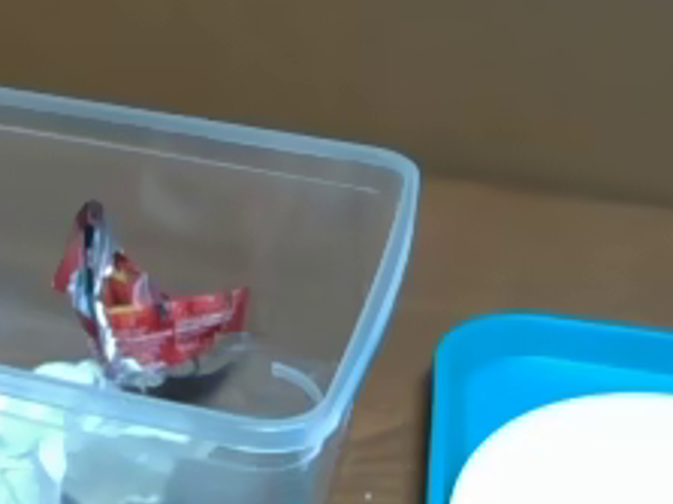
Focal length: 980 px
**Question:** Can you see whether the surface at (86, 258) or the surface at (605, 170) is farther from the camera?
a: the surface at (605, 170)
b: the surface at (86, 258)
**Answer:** a: the surface at (605, 170)

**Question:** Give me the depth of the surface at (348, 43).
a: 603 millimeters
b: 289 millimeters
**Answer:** a: 603 millimeters

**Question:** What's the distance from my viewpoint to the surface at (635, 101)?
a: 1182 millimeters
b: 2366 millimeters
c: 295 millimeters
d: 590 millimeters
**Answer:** d: 590 millimeters

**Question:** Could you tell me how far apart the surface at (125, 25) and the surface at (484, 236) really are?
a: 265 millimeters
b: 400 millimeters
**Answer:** a: 265 millimeters

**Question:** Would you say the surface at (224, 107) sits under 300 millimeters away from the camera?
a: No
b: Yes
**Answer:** a: No

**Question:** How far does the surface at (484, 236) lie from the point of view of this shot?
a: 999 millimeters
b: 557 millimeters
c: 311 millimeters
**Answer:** b: 557 millimeters

